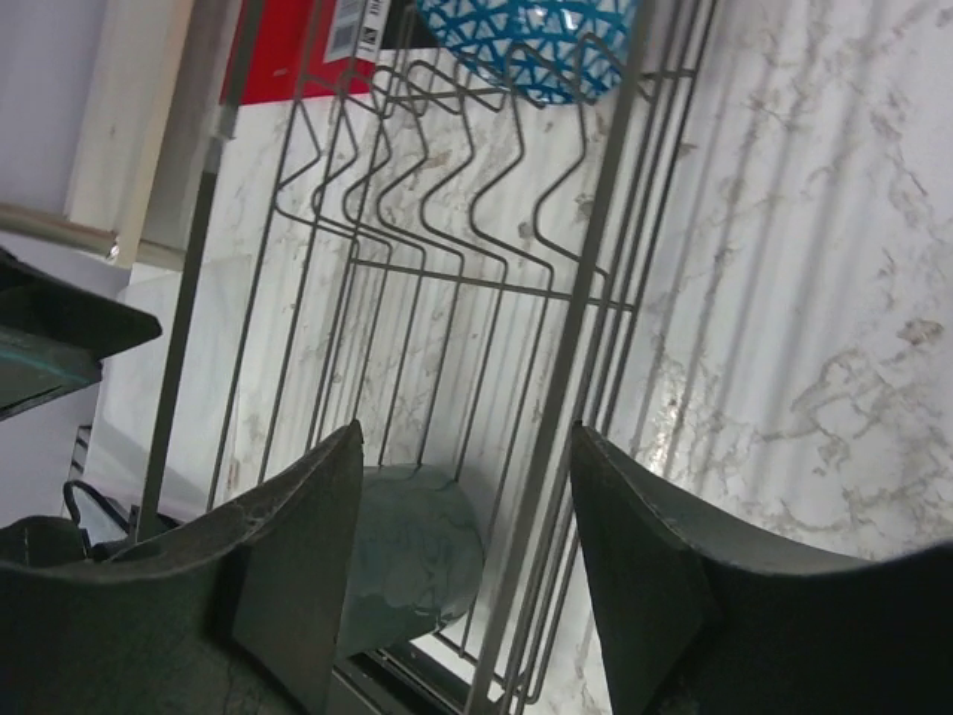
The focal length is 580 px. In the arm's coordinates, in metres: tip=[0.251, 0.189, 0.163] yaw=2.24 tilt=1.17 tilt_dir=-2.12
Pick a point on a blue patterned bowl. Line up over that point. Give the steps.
Blue patterned bowl: pixel (474, 29)
Spot straight below the gripper: (676, 448)
Gap right in the image ≈ -0.066 m
Gap up in the image ≈ 0.212 m
Image right, in the arm's axes = (cos(yaw), sin(yaw)) = (cos(2.24), sin(2.24)) = (-0.620, 0.784)
Image up, in the arm's axes = (-sin(yaw), cos(yaw)) = (-0.784, -0.620)
Move = gap right × image right + gap up × image up = -0.066 × (-0.620, 0.784) + 0.212 × (-0.784, -0.620) = (-0.125, -0.183) m
Goal = tip + move = (0.251, 0.189) + (-0.125, -0.183) = (0.126, 0.006) m
Length of the move = √((-0.125)² + (-0.183)²) = 0.222 m
Lined up to begin with (within 0.02 m)? 0.222 ≥ 0.02, so no
